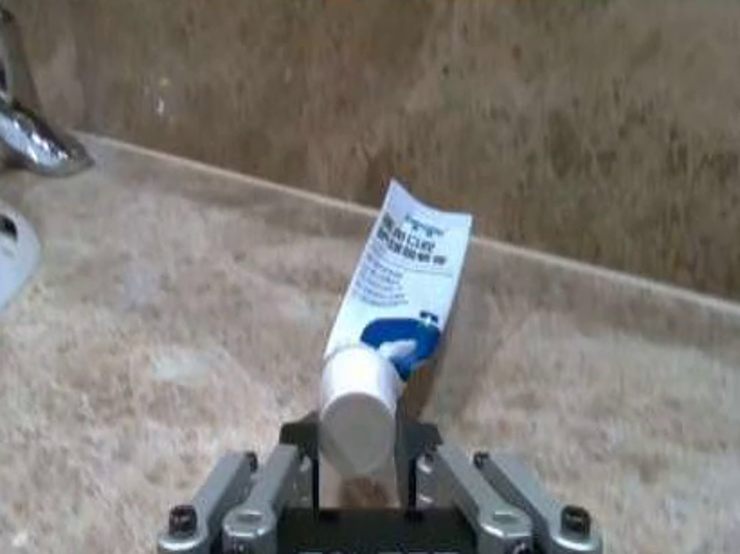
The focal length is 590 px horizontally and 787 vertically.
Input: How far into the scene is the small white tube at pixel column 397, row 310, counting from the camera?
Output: 0.280 m
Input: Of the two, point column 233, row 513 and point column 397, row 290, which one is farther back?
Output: Point column 397, row 290
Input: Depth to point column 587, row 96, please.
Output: 0.337 m
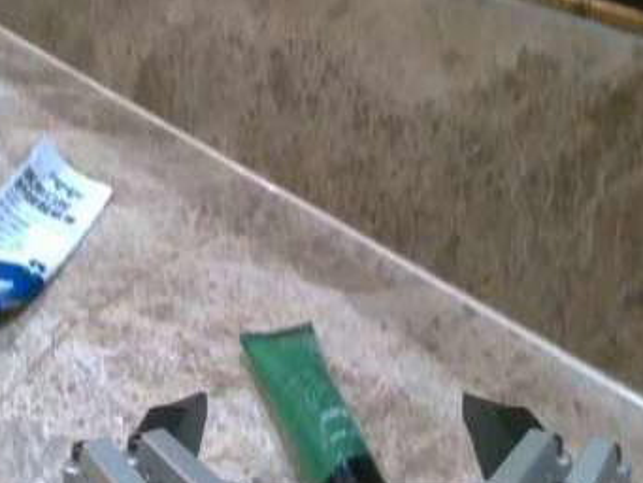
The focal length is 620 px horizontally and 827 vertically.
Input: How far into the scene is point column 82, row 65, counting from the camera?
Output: 0.498 m
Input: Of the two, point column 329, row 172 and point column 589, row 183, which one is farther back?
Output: Point column 329, row 172
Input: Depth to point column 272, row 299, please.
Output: 0.325 m
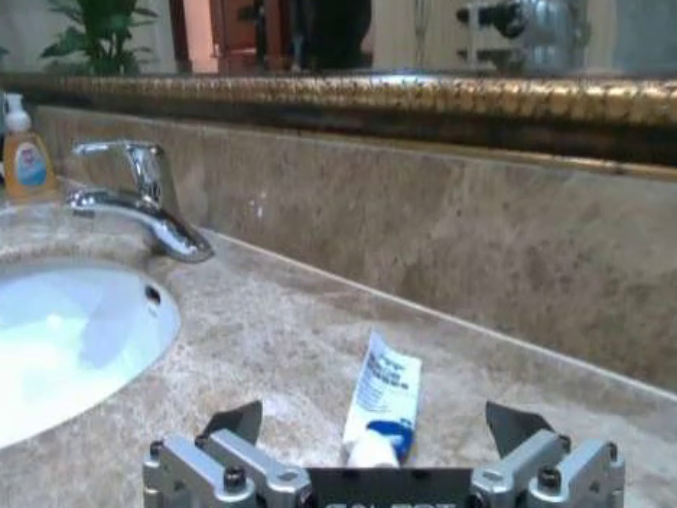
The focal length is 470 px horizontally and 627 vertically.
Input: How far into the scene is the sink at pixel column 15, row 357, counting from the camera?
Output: 0.528 m
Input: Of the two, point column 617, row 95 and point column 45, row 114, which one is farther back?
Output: Point column 45, row 114
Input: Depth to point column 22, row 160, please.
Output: 0.996 m
